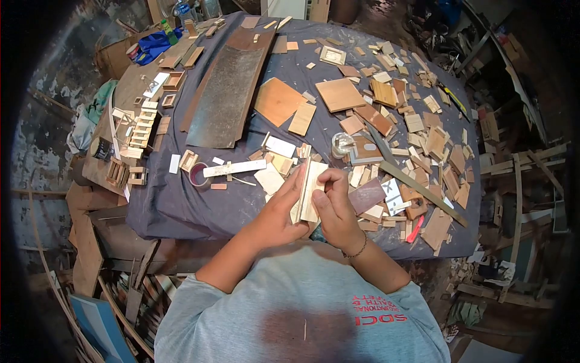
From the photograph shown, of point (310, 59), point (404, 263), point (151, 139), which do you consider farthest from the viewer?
point (404, 263)

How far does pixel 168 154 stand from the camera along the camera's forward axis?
1.922ft

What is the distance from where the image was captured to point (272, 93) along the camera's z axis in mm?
672

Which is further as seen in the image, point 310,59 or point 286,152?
point 310,59

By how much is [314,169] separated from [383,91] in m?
0.646

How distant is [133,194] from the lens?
1.798 feet

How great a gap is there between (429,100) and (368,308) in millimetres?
1025

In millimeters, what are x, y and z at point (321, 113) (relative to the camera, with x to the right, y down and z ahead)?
(101, -278, 673)

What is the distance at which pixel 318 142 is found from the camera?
654mm

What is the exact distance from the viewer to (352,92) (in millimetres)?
670

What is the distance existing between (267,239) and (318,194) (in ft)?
0.375

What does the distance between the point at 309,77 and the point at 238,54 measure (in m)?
0.378

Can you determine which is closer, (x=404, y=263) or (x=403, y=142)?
(x=403, y=142)

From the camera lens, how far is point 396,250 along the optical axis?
0.626 m

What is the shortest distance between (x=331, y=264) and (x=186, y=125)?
0.686 meters

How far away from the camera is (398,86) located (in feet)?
2.175

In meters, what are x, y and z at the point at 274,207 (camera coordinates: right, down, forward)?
(-0.033, 0.033, 0.292)

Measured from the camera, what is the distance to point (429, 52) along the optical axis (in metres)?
1.432

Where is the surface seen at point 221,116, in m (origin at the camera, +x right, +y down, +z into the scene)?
(-0.285, -0.268, 0.643)

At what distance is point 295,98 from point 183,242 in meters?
0.994

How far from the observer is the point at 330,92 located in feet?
2.202

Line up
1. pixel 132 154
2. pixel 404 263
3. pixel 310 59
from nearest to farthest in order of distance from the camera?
pixel 132 154, pixel 310 59, pixel 404 263

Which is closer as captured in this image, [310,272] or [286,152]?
[310,272]
